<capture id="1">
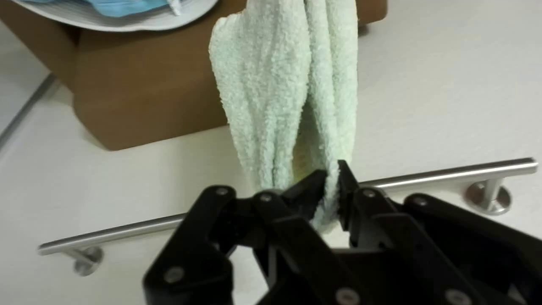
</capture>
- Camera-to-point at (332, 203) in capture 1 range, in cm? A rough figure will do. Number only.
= 16
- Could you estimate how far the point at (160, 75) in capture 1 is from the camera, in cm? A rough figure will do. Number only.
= 56
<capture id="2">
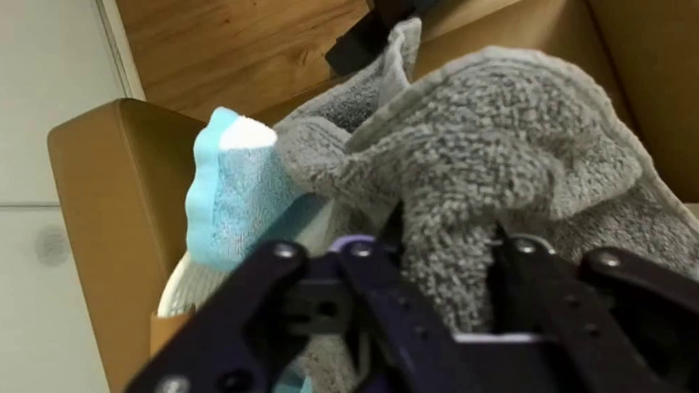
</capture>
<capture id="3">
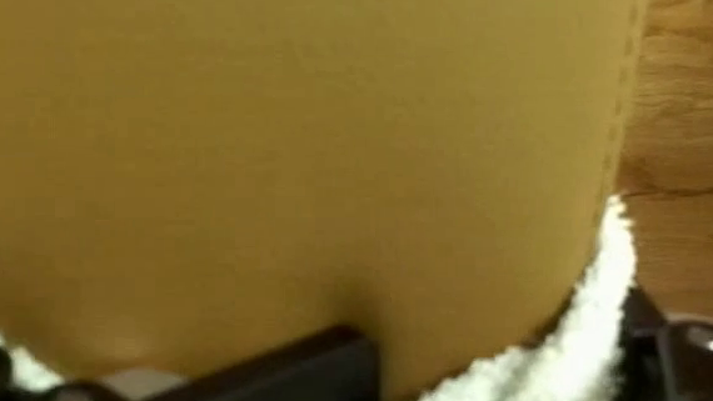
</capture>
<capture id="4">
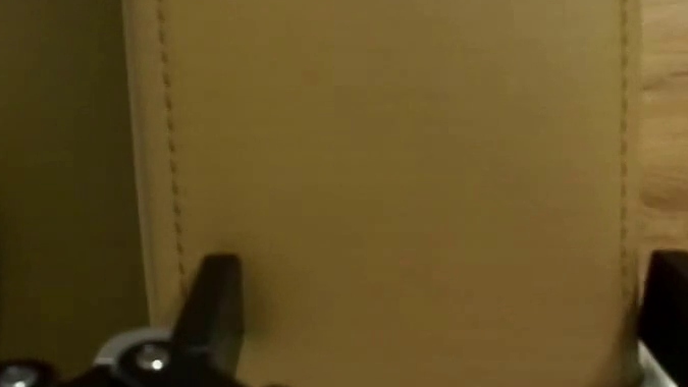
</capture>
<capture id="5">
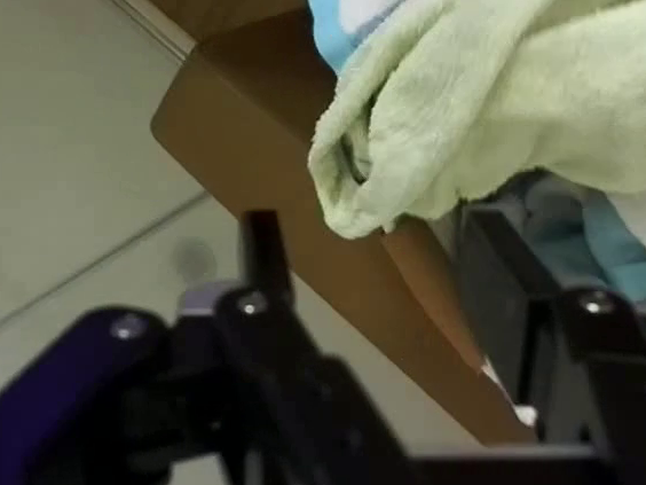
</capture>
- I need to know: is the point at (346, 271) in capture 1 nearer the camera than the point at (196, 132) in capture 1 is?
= Yes.
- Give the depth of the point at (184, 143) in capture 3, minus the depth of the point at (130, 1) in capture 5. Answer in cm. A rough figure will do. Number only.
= -132
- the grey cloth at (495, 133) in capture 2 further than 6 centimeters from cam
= Yes.
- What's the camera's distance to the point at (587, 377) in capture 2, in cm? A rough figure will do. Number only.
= 8
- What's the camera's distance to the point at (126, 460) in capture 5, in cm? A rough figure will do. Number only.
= 12
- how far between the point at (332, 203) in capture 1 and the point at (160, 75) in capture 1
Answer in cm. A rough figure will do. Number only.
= 50
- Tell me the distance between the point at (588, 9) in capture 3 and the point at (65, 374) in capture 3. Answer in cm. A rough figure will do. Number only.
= 9
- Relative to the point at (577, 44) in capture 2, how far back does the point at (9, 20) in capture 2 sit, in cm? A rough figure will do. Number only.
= 34
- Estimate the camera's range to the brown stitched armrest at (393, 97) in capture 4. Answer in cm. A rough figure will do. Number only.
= 15
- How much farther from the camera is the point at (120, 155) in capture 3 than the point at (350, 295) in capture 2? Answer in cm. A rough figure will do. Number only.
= 2
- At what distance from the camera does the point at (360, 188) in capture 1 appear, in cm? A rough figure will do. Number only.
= 14
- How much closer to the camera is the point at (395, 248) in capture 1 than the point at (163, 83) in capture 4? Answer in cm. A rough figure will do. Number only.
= 6
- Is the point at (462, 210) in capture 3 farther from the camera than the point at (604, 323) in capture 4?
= No.
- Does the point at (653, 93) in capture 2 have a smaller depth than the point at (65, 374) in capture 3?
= No.
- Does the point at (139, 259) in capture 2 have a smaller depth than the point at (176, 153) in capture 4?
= No.
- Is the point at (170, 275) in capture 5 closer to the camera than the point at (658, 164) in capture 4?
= No.
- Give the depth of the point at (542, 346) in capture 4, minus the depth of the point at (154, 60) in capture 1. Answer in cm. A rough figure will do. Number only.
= -42
